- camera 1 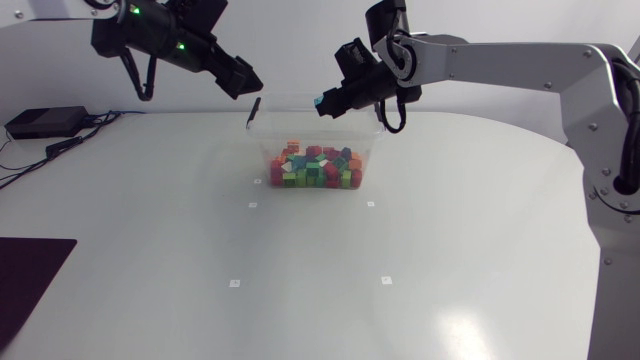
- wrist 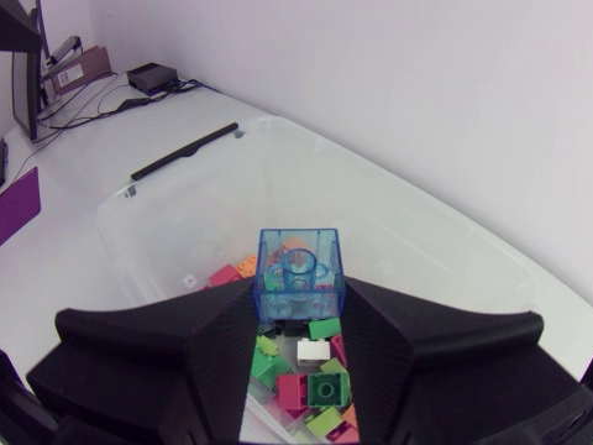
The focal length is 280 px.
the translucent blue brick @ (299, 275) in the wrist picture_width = 0.032m.
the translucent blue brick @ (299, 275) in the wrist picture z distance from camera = 0.102m.
